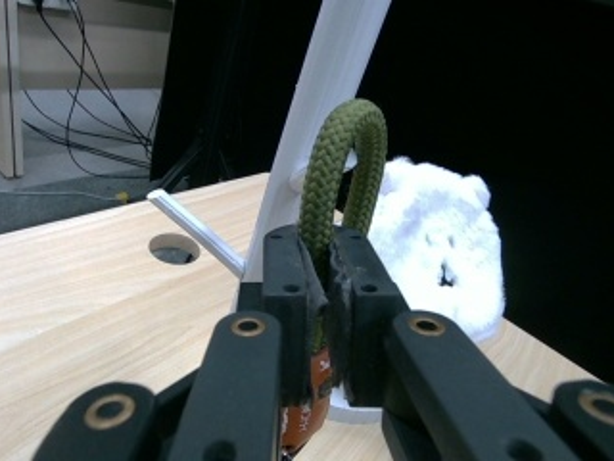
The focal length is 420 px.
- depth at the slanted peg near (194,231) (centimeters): 16.7
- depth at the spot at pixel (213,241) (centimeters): 17.2
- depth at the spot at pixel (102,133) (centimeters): 177.2
